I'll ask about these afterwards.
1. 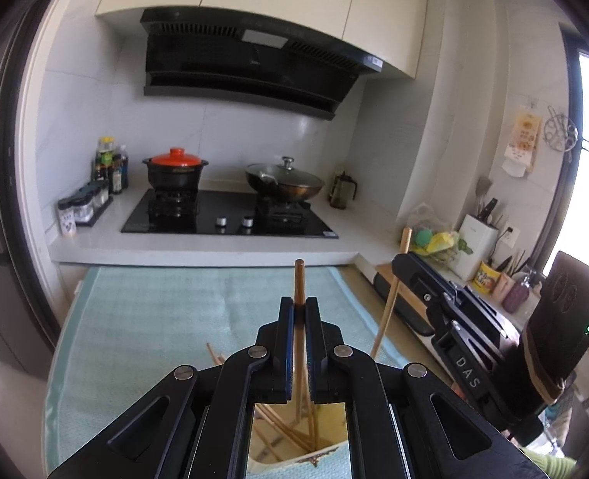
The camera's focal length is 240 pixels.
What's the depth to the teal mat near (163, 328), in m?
Looking through the camera, the teal mat near (163, 328) is about 0.431 meters away.
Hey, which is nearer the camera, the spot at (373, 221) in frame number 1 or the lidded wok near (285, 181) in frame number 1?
The spot at (373, 221) in frame number 1 and the lidded wok near (285, 181) in frame number 1 differ in depth, and the closer of them is the lidded wok near (285, 181) in frame number 1.
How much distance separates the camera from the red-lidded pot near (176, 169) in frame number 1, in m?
As far as I can tell, the red-lidded pot near (176, 169) in frame number 1 is 0.705 meters from the camera.
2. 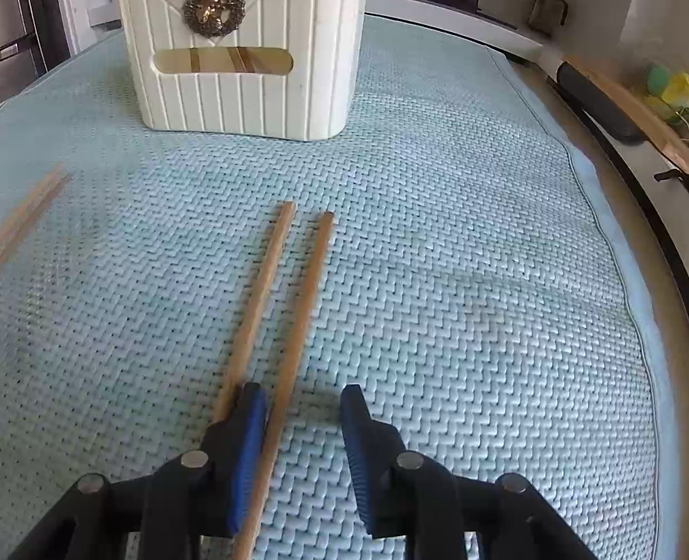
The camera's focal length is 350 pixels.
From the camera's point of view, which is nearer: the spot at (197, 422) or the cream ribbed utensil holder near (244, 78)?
Depth-wise, of the spot at (197, 422) and the cream ribbed utensil holder near (244, 78), the nearer is the spot at (197, 422).
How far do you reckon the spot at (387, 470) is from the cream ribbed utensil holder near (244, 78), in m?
As the crow flies, the spot at (387, 470) to the cream ribbed utensil holder near (244, 78) is 0.219 meters.
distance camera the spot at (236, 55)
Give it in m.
Looking through the camera, the spot at (236, 55) is about 0.176 meters away.
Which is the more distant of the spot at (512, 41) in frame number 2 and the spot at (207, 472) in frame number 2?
Measured from the camera, the farther of the spot at (512, 41) in frame number 2 and the spot at (207, 472) in frame number 2 is the spot at (512, 41) in frame number 2.
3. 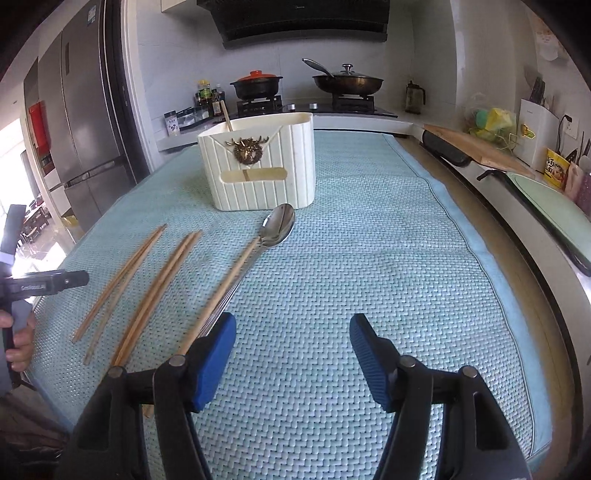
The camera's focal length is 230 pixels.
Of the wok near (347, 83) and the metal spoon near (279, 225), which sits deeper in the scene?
Of the wok near (347, 83) and the metal spoon near (279, 225), the one sitting further away is the wok.
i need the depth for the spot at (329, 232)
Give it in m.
The picture puts the spot at (329, 232) at a depth of 0.285 meters.
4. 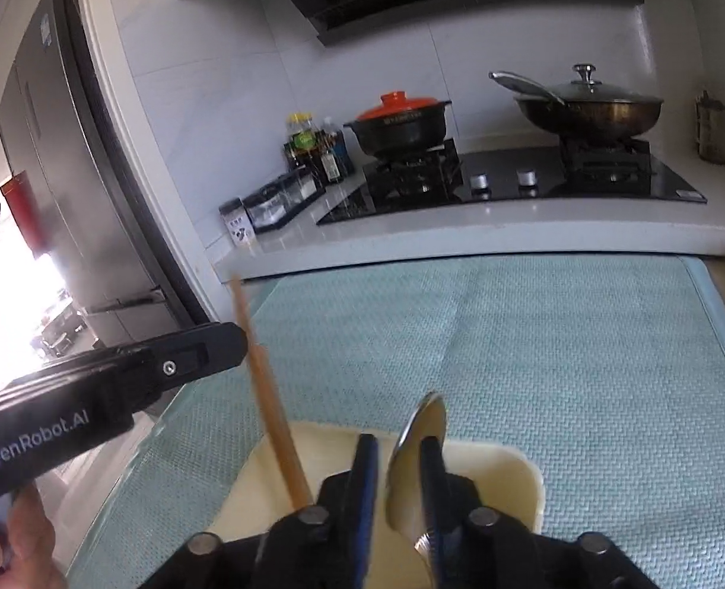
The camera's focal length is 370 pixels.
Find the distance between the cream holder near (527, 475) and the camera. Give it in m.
The distance between the camera and the cream holder near (527, 475) comes out to 0.134 meters.
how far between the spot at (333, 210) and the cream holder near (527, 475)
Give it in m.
distance from the spot at (333, 210) to the cream holder near (527, 475) is roughly 0.733 meters
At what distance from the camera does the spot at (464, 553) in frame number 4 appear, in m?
The spot at (464, 553) in frame number 4 is at a depth of 0.062 meters.
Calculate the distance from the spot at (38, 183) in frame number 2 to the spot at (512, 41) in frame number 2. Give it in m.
The real-world distance between the spot at (38, 183) in frame number 2 and the spot at (512, 41) in frame number 2 is approximately 0.786 meters.
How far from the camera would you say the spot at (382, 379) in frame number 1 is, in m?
Looking through the camera, the spot at (382, 379) in frame number 1 is about 0.068 meters away.
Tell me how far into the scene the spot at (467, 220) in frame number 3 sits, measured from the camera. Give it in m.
The z-distance from the camera to the spot at (467, 220) in frame number 3 is 0.288 meters.
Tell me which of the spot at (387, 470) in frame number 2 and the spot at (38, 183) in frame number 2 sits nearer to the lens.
Depth-wise, of the spot at (387, 470) in frame number 2 and the spot at (38, 183) in frame number 2, the nearer is the spot at (387, 470) in frame number 2.
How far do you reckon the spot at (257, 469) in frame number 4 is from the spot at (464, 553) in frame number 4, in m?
The distance separating the spot at (257, 469) in frame number 4 and the spot at (464, 553) in frame number 4 is roughly 0.165 meters.
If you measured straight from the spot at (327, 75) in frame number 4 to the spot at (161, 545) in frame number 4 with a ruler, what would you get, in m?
The real-world distance between the spot at (327, 75) in frame number 4 and the spot at (161, 545) in frame number 4 is approximately 1.214 meters.
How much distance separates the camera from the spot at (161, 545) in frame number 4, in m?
The picture puts the spot at (161, 545) in frame number 4 at a depth of 0.285 meters.
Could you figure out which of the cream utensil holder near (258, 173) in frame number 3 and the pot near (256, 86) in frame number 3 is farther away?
Checking the cream utensil holder near (258, 173) in frame number 3 against the pot near (256, 86) in frame number 3, the farther from the camera turns out to be the pot.
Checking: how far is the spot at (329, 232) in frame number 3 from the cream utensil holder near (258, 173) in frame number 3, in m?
The 3D distance between the spot at (329, 232) in frame number 3 and the cream utensil holder near (258, 173) in frame number 3 comes to 0.126 meters.
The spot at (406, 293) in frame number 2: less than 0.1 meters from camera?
no
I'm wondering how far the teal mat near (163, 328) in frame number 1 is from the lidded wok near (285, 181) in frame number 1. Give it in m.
A straight line from the lidded wok near (285, 181) in frame number 1 to the teal mat near (163, 328) in frame number 1 would be 0.600 meters long.
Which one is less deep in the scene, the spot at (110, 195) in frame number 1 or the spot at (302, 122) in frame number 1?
Of the spot at (110, 195) in frame number 1 and the spot at (302, 122) in frame number 1, the one in front from the camera's view is the spot at (110, 195) in frame number 1.
